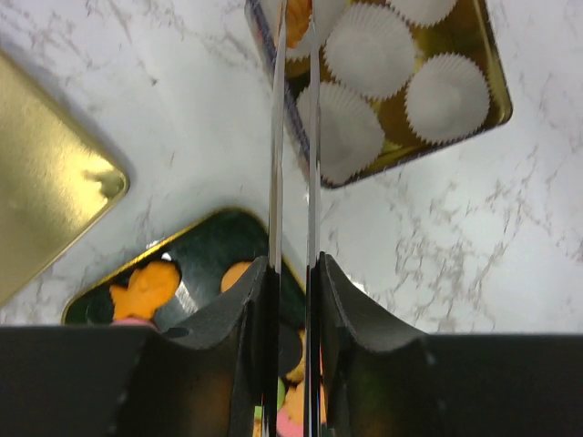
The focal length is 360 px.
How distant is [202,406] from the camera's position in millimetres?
45

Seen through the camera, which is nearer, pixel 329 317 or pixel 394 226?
pixel 329 317

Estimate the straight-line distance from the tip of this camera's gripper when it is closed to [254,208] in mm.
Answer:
170

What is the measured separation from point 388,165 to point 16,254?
1.013ft

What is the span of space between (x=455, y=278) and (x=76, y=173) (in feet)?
1.163

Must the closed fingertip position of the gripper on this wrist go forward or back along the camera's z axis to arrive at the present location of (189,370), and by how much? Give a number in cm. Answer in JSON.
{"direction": "back", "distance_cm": 11.0}

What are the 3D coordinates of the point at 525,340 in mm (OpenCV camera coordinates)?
(22, 12, 34)

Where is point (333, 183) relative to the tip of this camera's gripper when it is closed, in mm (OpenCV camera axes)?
(31, -47, 129)

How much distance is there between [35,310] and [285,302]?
20.9cm

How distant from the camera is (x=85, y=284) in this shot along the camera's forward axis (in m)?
0.299

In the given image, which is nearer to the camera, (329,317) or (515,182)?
(329,317)

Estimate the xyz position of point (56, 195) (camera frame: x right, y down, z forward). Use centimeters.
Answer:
(-19.4, -2.0, 28.7)

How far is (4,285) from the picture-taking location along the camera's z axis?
0.288 m

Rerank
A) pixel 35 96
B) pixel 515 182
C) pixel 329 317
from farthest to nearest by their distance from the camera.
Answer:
1. pixel 515 182
2. pixel 35 96
3. pixel 329 317

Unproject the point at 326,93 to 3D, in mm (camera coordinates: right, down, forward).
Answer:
(24, -100, 281)

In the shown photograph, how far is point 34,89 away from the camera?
10.85 inches

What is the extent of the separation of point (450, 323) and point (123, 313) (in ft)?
0.997

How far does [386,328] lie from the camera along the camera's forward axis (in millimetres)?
76

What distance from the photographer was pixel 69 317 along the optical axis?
0.280 metres

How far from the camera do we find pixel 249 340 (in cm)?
6.6

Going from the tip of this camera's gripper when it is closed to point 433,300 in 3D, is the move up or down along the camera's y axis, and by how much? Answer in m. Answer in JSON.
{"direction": "down", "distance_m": 0.061}

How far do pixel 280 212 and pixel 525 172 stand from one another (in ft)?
0.808

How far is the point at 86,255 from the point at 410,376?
323 millimetres

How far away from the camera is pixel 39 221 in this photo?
287mm

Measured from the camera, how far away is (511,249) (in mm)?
356

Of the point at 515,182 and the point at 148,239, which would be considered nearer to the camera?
the point at 148,239

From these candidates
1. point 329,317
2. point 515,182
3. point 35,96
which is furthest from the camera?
point 515,182
